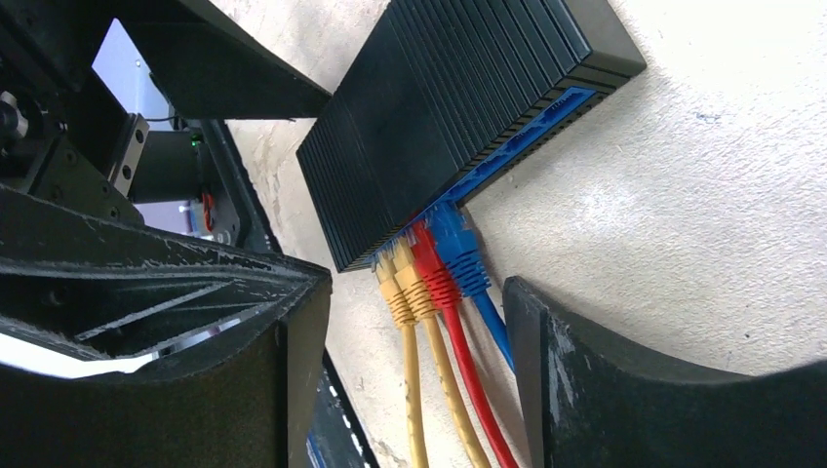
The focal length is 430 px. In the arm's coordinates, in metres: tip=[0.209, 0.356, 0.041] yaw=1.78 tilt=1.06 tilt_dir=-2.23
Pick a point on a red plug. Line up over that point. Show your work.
Red plug: at (429, 265)
Spot straight below the gripper: (450, 307)
Gap right in the picture: about -0.008 m
Gap up in the picture: about 0.014 m
Picture right, in the arm's axes = (cos(yaw), sin(yaw)) = (cos(1.78), sin(1.78)) = (-0.208, 0.978)
Picture up, in the arm's axes = (-sin(yaw), cos(yaw)) = (-0.978, -0.208)
Move = gap right * picture right + gap up * picture up = -0.008 * (-0.208, 0.978) + 0.014 * (-0.978, -0.208) = (-0.012, -0.011) m
Goal = tip + move = (0.209, 0.356) + (-0.012, -0.011) = (0.197, 0.345) m
Length of the move = sqrt((-0.012)^2 + (-0.011)^2) = 0.016 m
Lined up to begin with (within 0.02 m)? 0.016 < 0.02, so yes
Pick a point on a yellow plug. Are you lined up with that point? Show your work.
Yellow plug: at (409, 280)
Spot straight below the gripper: (450, 307)
Gap right in the picture: about -0.020 m
Gap up in the picture: about 0.007 m
Picture right, in the arm's axes = (cos(yaw), sin(yaw)) = (cos(1.78), sin(1.78)) = (-0.208, 0.978)
Picture up, in the arm's axes = (-sin(yaw), cos(yaw)) = (-0.978, -0.208)
Move = gap right * picture right + gap up * picture up = -0.020 * (-0.208, 0.978) + 0.007 * (-0.978, -0.208) = (-0.003, -0.021) m
Goal = tip + move = (0.209, 0.356) + (-0.003, -0.021) = (0.206, 0.335) m
Length of the move = sqrt((-0.003)^2 + (-0.021)^2) = 0.021 m
Lined up (within 0.02 m)? 0.021 >= 0.02, so no
